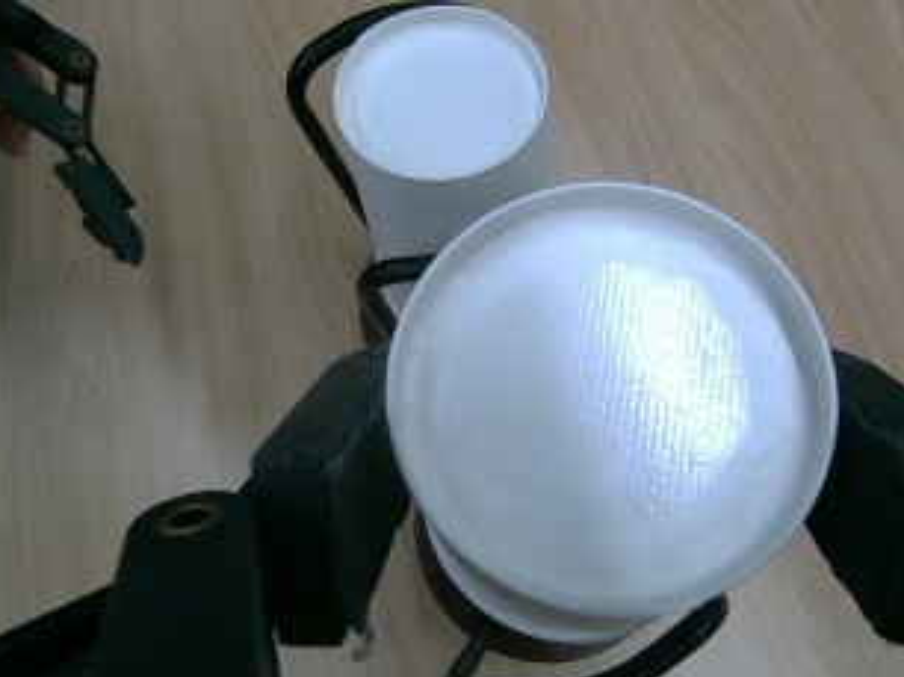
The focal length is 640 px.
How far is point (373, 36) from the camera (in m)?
0.166
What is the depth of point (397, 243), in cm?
18.1
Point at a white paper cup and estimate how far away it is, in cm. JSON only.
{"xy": [441, 81], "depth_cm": 16.5}
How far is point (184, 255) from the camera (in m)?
0.311
